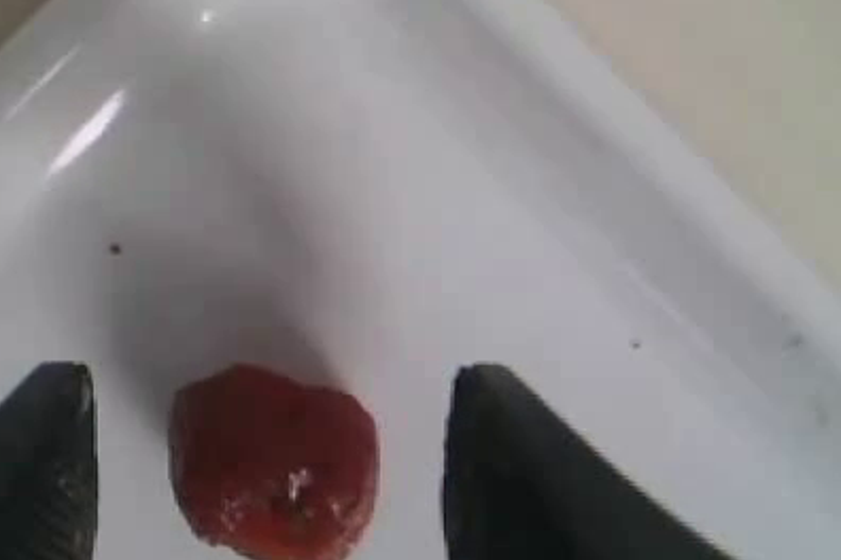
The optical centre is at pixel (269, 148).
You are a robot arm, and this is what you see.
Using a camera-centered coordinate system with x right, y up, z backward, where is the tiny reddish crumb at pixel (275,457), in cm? [0.1, -3.7, -12.7]
